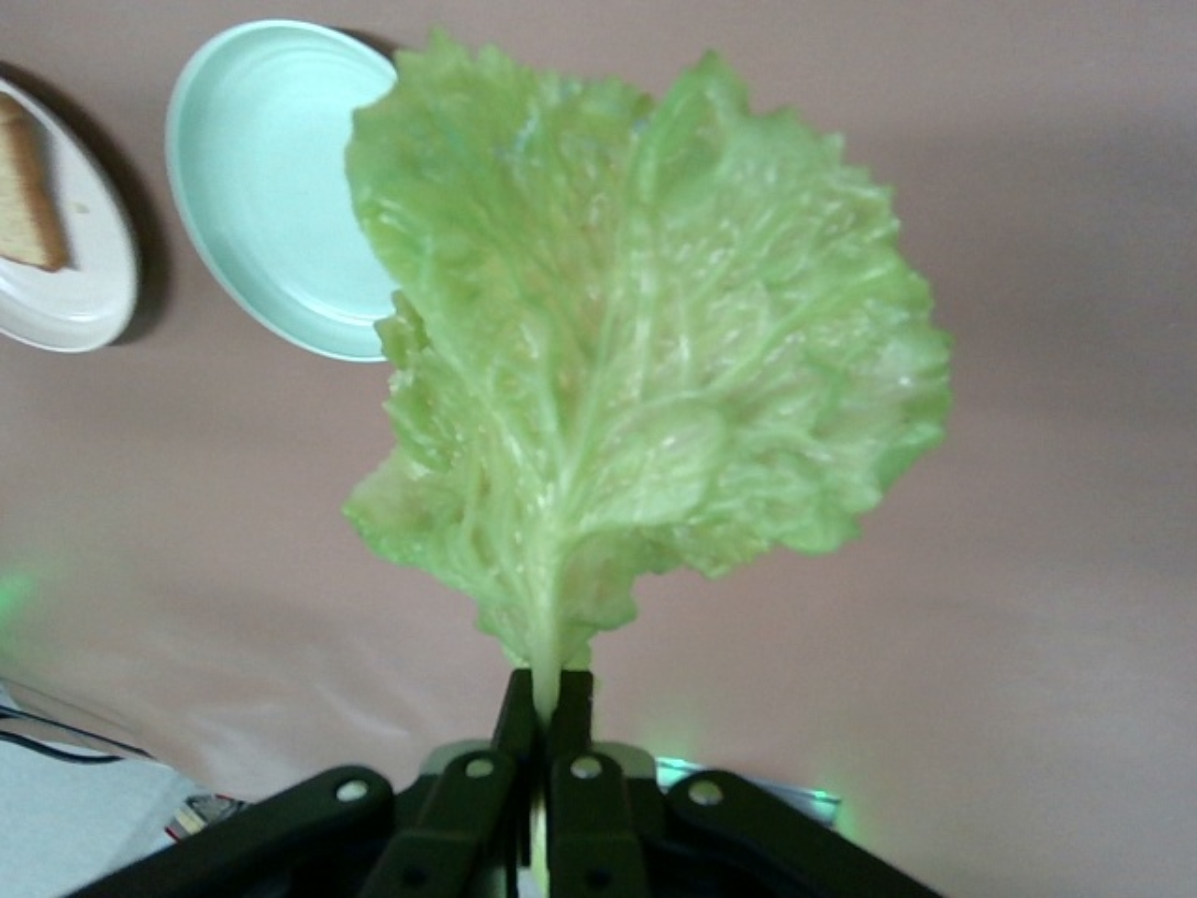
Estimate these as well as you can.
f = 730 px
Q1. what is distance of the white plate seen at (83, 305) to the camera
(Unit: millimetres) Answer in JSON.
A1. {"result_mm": 541}

